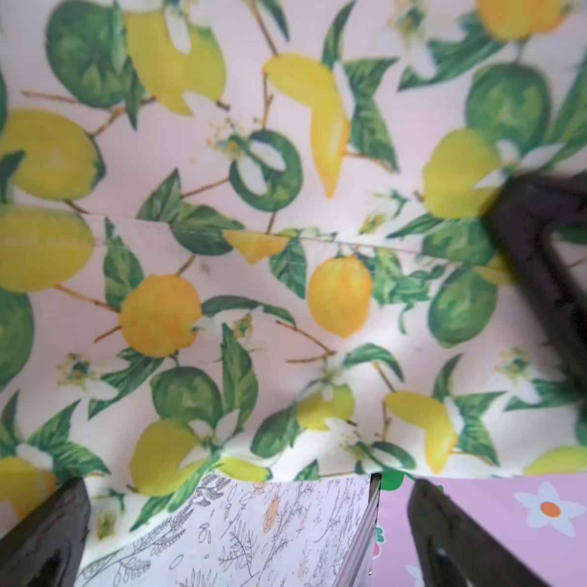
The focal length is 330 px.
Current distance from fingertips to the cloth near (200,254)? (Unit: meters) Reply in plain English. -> 0.065 m in a straight line.
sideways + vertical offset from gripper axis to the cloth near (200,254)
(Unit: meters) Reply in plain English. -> Move the gripper 0.015 m left and 0.057 m up.
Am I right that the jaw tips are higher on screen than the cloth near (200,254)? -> No.
